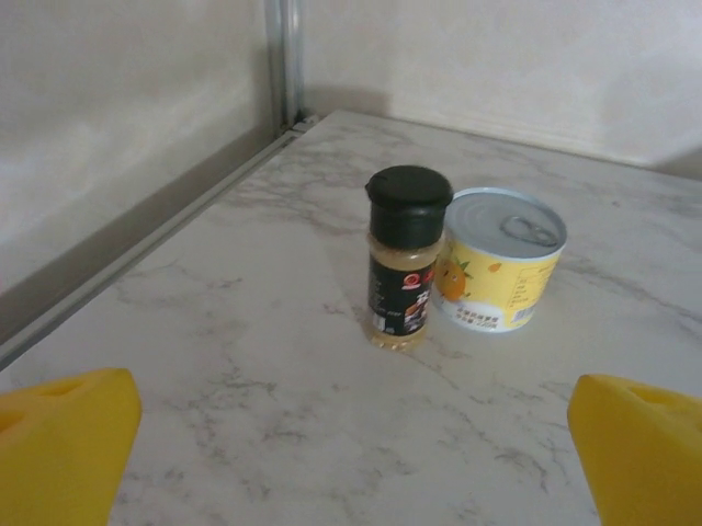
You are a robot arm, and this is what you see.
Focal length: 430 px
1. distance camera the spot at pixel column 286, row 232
34.9cm
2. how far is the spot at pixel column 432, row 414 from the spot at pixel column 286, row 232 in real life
18.6cm
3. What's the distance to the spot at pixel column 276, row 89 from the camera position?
55.1cm
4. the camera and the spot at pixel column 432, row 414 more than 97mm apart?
yes
